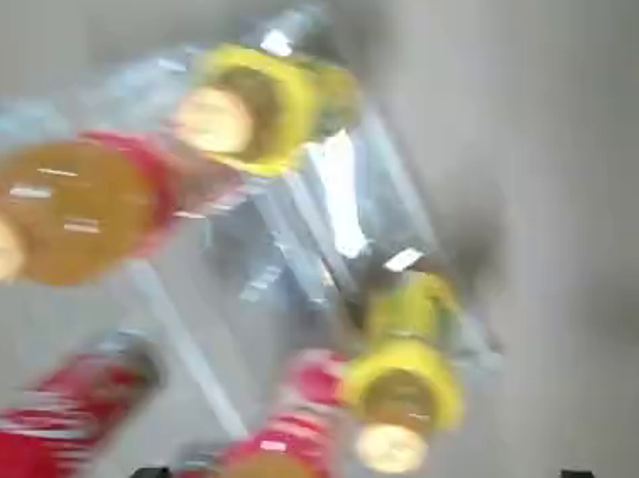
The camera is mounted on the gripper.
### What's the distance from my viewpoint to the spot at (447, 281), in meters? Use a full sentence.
The estimated depth of the spot at (447, 281) from the camera is 0.514 m.

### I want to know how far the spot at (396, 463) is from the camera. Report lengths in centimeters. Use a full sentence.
The depth of the spot at (396, 463) is 34.2 cm.

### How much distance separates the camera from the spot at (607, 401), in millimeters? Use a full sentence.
The z-distance from the camera to the spot at (607, 401) is 511 mm.

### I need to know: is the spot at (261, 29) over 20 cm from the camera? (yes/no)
yes

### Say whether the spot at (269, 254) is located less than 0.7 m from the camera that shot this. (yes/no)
yes

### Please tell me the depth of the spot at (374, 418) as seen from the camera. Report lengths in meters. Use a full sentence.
The spot at (374, 418) appears at a camera distance of 0.342 m.

